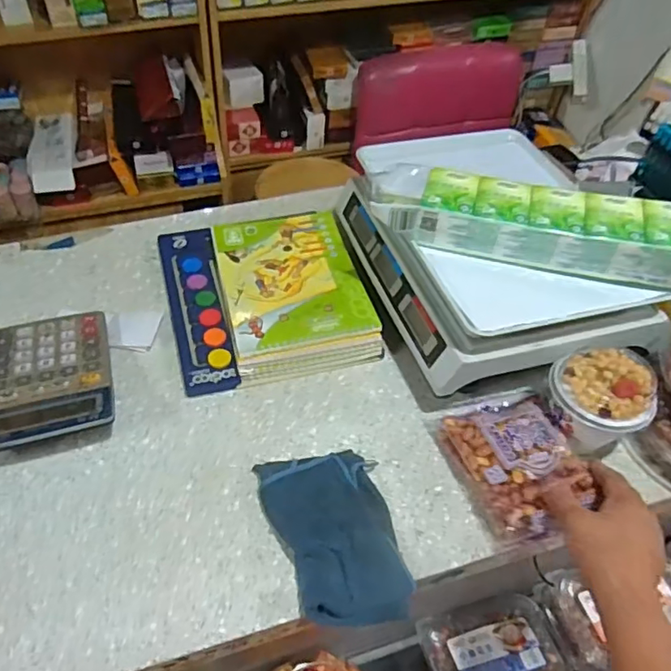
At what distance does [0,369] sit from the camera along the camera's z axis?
0.591 m

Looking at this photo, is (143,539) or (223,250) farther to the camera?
(223,250)

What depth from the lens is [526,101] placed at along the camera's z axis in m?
1.807

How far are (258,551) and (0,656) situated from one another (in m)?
0.227

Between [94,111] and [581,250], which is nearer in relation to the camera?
[581,250]

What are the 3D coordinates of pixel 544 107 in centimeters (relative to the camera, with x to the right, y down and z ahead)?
(61.1, -66.6, 179.8)

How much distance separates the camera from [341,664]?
0.627m

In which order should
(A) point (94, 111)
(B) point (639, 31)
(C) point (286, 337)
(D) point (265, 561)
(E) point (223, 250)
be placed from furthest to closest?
(B) point (639, 31) > (A) point (94, 111) > (E) point (223, 250) > (C) point (286, 337) > (D) point (265, 561)

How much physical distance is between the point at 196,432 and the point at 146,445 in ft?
0.175

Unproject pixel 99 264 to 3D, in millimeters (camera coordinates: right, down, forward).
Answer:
(-326, -93, 752)

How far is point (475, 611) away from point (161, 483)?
1.464ft

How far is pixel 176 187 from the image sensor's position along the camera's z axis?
147.3cm

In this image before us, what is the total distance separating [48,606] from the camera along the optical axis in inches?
17.61

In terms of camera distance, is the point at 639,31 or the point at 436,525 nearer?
the point at 436,525

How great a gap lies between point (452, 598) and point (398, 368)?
1.034 ft

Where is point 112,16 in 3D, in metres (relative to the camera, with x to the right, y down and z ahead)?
(-0.494, -0.687, 1.247)

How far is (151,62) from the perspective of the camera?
1392mm

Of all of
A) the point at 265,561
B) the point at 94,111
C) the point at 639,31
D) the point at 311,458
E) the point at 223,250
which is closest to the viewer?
the point at 265,561

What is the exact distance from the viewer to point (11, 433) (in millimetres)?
508

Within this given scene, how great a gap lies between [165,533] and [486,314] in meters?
0.368

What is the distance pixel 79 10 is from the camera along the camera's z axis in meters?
1.208

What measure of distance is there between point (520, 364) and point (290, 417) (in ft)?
0.791

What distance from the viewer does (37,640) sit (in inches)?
16.87
